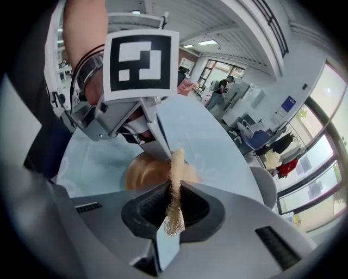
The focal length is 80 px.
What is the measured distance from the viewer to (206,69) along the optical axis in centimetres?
384.3

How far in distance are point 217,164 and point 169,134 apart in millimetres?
198

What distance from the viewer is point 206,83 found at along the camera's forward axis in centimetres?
396.2

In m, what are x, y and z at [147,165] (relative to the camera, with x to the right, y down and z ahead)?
(-0.055, 0.051, 0.154)

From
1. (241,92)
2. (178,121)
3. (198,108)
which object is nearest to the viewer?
(178,121)

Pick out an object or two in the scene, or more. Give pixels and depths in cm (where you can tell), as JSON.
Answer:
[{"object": "scrubber", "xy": [174, 188]}, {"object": "bowl", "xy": [143, 172], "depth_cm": 14.9}]

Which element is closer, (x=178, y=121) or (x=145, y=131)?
(x=145, y=131)

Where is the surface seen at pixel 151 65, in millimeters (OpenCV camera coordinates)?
(-23, -73, 63)

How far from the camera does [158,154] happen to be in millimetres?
140

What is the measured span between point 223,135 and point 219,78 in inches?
180.14

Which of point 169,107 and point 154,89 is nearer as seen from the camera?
point 154,89

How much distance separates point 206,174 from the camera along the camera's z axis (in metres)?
0.219

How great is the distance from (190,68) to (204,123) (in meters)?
6.254

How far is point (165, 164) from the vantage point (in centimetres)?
16.6

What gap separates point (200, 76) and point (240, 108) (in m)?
3.545

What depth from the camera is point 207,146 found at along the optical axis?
0.300 meters

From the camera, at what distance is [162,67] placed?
0.067 m

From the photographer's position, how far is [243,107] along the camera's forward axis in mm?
2184
